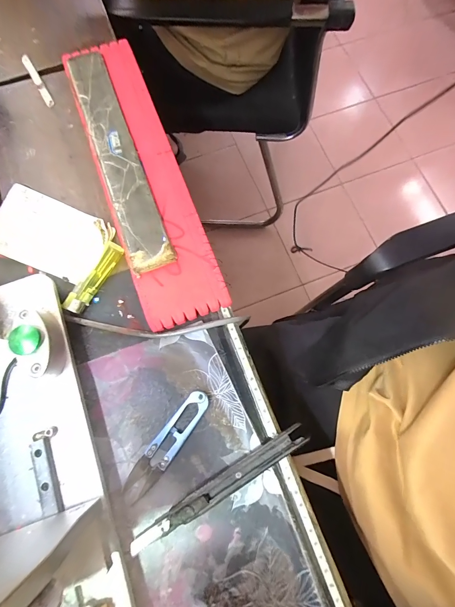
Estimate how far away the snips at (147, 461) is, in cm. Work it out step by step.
Edge pixels: (204, 392), (125, 502)
Physical size across the line of sight ≈ 11.7 cm
Size in pixels = √((204 - 125)² + (502 - 392)²) = 135 px
Focal length ≈ 290 px
Depth = focal length × physical size / size in pixels = 290 × 11.7 / 135 = 25.1 cm
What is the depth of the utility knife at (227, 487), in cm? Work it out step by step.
Edge pixels: (129, 553), (301, 436)
Physical size across the line of sight ≈ 17.2 cm
Size in pixels = √((301 - 129)² + (553 - 436)²) = 208 px
Depth = focal length × physical size / size in pixels = 290 × 17.2 / 208 = 24.0 cm
